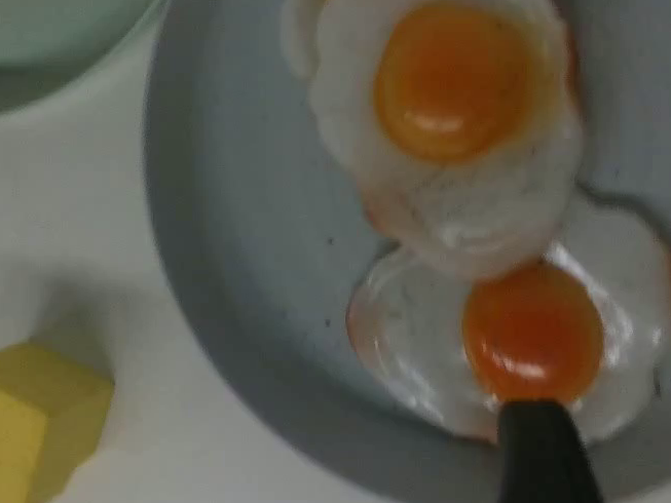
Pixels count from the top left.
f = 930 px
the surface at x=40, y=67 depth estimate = 11.7 in
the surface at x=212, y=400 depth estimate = 11.5 in
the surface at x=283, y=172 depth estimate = 10.8 in
